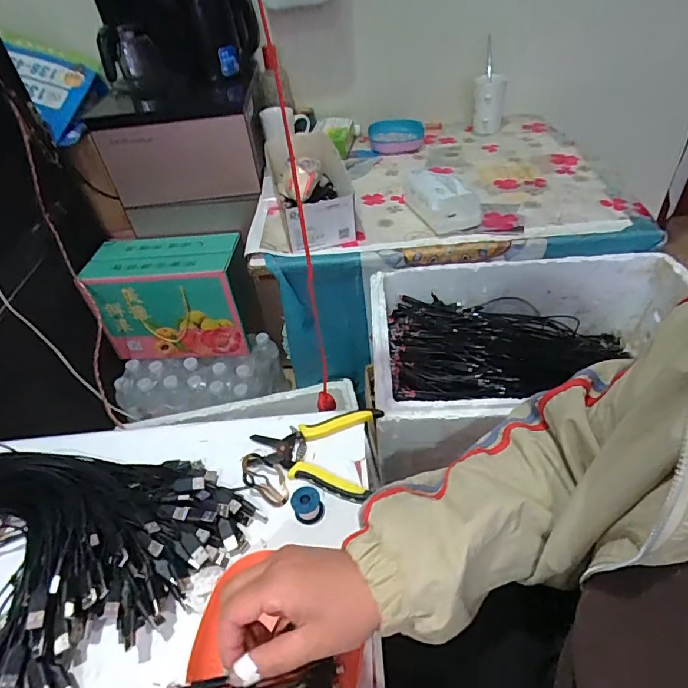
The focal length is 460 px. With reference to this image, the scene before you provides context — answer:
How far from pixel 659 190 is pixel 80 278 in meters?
1.583

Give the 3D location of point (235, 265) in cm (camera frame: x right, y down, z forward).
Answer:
(-24.5, -17.8, 105.4)

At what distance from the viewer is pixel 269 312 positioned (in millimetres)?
1101

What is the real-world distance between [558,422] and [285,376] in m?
0.993

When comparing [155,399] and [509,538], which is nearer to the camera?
[509,538]

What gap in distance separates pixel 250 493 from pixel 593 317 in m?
0.704

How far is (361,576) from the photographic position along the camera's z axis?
0.311m

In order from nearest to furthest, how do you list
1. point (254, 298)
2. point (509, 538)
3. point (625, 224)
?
point (509, 538)
point (625, 224)
point (254, 298)

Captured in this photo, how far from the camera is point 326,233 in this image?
0.801 m

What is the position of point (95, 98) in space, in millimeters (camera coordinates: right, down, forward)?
(-549, -544, 1030)

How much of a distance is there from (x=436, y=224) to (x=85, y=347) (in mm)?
713

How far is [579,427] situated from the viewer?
1.150ft

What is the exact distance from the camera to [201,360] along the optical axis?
1093 millimetres

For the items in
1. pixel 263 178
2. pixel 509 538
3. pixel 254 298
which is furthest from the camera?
pixel 254 298

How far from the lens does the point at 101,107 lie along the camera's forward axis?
3.398 feet

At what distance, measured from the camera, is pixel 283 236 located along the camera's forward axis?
2.818 feet

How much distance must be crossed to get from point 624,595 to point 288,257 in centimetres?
68.2

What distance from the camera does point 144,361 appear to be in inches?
43.34

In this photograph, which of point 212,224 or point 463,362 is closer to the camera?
point 463,362

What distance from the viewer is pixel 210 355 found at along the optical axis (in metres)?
1.090

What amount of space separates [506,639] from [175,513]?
1.097ft

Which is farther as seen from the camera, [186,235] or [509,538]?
[186,235]

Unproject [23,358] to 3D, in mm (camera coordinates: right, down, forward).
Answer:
(-554, 25, 800)
